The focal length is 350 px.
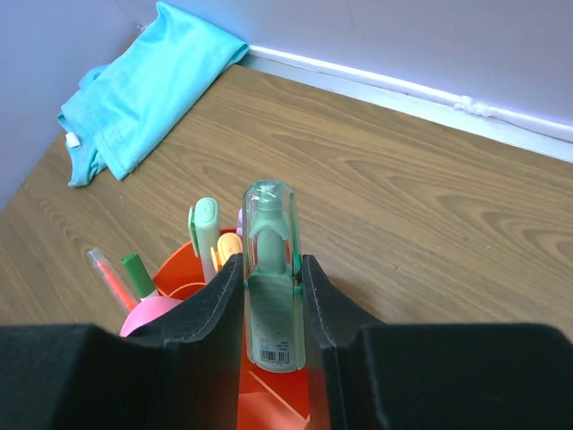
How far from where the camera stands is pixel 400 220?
29.4 centimetres

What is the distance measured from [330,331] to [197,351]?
26 mm

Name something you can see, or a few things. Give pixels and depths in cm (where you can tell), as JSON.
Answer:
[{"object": "orange highlighter", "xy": [231, 249]}, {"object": "pale green highlighter", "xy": [205, 228], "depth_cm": 20.6}, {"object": "thin orange-red pen", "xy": [106, 274], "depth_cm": 23.7}, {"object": "green-capped marker", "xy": [135, 271], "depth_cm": 23.9}, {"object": "mint-green highlighter", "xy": [269, 224], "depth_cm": 14.8}]

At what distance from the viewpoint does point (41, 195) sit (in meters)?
0.55

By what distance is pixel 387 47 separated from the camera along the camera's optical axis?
1.062 feet

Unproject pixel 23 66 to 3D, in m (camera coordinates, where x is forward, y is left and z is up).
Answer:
(0.570, 0.435, 0.246)

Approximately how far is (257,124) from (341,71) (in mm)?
111

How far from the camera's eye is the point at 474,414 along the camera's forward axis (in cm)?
2.8

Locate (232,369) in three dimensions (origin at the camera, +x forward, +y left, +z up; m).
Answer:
(0.099, 0.016, -0.043)

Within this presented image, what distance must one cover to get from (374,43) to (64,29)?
1.804 ft

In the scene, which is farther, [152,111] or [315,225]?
[152,111]

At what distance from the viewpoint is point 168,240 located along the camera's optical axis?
15.64 inches

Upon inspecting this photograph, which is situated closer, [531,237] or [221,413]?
[221,413]

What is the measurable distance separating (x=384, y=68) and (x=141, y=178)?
0.33m

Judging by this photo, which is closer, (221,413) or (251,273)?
(221,413)

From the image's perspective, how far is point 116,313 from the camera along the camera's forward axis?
15.35 inches

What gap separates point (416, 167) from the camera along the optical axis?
306 mm

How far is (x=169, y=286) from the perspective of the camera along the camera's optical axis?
0.26 meters
